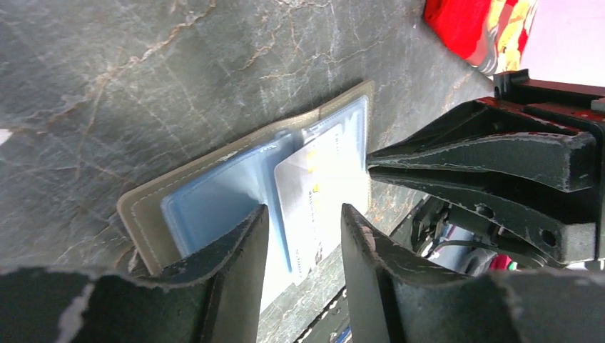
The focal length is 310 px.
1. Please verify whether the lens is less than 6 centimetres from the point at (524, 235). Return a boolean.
false
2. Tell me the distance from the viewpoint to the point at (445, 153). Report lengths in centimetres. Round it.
17 centimetres
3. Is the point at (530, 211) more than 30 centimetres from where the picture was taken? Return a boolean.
false
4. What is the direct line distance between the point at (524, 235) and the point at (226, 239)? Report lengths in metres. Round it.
0.14 metres
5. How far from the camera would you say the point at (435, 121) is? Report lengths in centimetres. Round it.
21 centimetres
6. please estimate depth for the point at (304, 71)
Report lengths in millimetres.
155 millimetres
